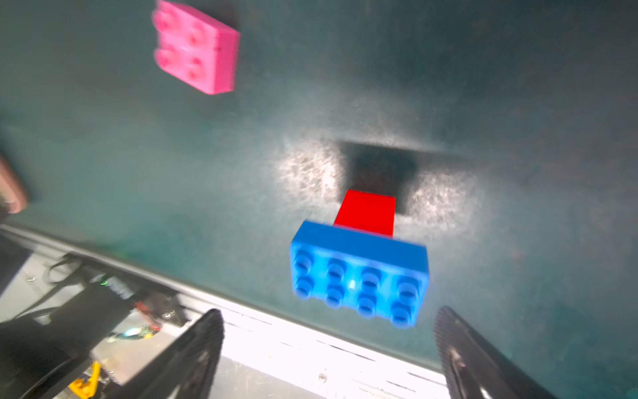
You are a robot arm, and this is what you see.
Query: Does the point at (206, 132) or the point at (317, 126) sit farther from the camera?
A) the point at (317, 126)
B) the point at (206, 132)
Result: B
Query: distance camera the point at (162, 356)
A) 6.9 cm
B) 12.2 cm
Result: A
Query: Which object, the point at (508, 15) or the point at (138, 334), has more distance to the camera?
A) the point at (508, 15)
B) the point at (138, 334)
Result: B
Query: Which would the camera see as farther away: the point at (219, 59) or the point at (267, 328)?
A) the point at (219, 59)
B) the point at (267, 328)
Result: B
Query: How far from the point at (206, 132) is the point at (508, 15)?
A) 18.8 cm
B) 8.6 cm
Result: A
